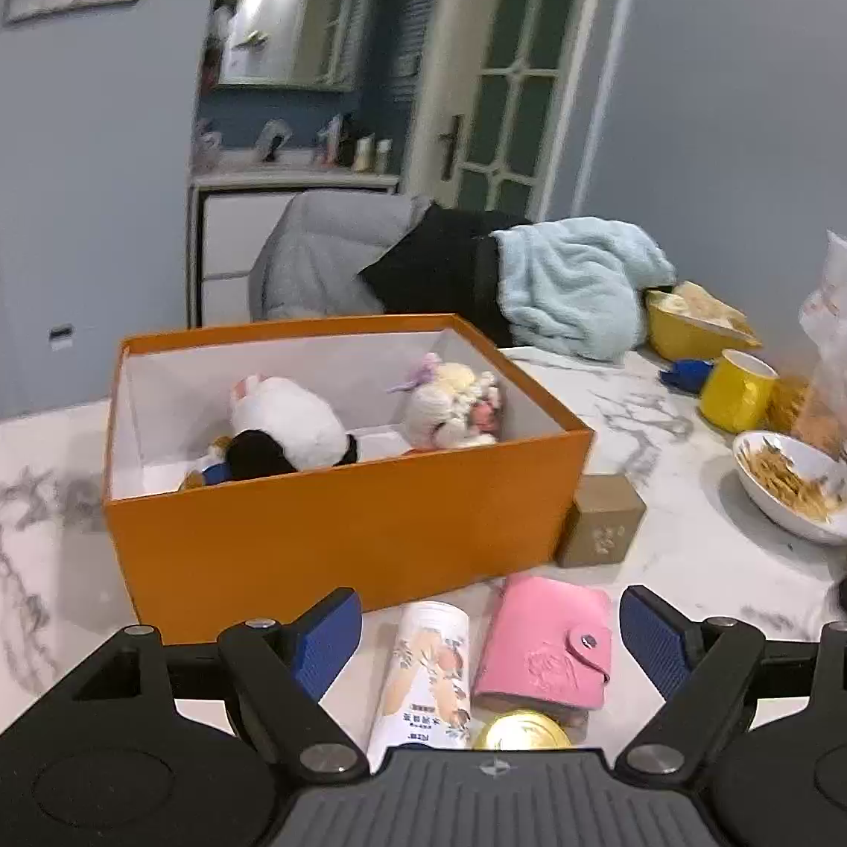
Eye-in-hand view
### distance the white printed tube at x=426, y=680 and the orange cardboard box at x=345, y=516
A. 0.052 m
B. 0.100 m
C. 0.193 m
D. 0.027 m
B.

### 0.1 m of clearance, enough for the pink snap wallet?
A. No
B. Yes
B.

